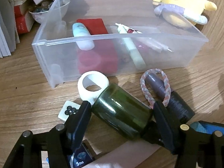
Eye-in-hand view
the dark green bottle seen at 120,112 camera distance	4 inches
